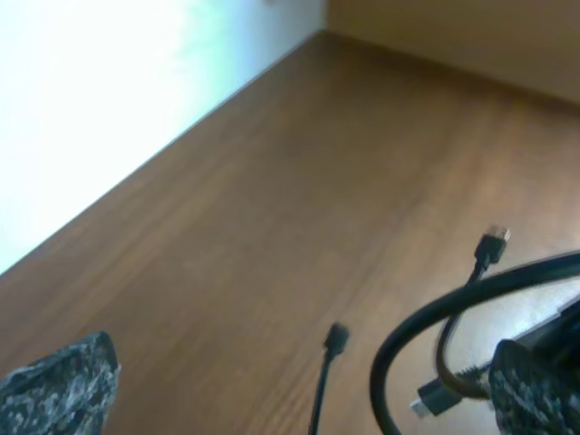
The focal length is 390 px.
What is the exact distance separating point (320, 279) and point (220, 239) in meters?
0.152

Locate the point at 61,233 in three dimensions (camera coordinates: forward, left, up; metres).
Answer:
(0.564, 0.319, -0.023)

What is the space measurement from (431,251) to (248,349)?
0.279 m

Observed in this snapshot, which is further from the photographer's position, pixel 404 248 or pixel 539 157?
pixel 539 157

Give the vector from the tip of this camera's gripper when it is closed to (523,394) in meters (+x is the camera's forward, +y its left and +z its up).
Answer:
(-0.015, -0.046, -0.004)

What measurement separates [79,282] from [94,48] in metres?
0.297

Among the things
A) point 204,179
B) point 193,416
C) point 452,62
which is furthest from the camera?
point 452,62

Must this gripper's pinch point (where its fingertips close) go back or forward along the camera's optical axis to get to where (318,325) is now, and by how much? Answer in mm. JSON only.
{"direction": "forward", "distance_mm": 374}

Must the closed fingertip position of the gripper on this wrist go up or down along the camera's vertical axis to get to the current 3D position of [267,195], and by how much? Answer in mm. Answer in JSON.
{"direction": "up", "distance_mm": 68}

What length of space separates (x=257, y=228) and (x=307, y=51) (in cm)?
52.8

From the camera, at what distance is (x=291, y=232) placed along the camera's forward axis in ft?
1.839

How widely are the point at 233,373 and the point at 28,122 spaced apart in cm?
37.7

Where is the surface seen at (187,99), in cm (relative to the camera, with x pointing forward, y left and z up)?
(68.3, 17.4, 20.2)

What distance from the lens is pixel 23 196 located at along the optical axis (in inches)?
19.97

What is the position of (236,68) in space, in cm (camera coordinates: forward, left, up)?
(75.9, 10.2, 28.6)

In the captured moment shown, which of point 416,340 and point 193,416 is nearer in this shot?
point 193,416

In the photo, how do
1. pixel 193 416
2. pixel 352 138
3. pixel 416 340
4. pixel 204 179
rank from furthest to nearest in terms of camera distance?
1. pixel 352 138
2. pixel 204 179
3. pixel 416 340
4. pixel 193 416

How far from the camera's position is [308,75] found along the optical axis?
835mm

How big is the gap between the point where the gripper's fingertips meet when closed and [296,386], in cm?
36.1

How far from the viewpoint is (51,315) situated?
0.484 meters

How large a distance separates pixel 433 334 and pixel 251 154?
1.314ft

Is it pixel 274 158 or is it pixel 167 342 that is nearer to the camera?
pixel 167 342

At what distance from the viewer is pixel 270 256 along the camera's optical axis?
1.754 feet

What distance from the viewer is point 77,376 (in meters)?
0.080

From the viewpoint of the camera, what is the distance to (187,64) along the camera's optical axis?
0.650 meters

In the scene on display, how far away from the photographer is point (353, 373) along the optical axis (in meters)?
0.431

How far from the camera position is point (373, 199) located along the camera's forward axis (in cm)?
60.1
